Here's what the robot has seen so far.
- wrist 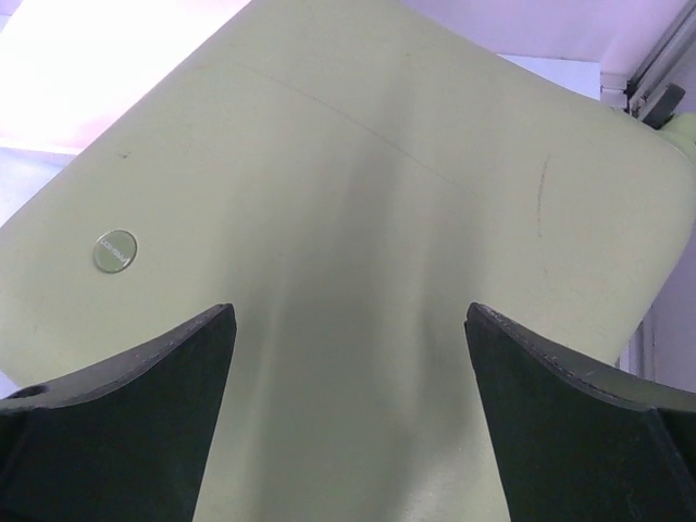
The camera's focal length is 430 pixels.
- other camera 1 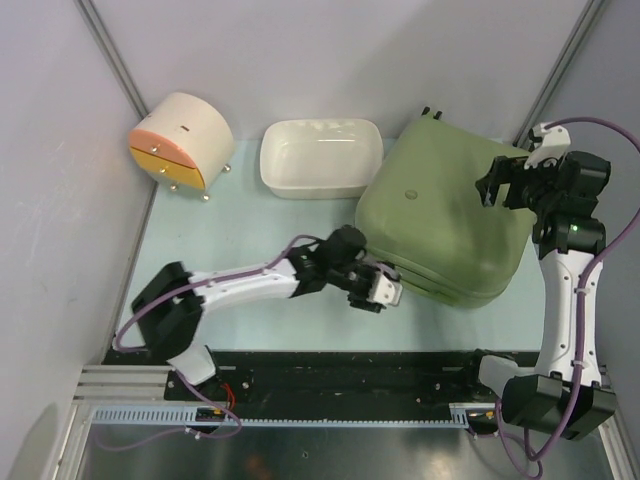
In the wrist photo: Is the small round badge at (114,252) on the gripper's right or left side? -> Left, as far as I can tell.
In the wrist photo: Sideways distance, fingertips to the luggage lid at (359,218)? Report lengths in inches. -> Roughly 0.3 inches right.
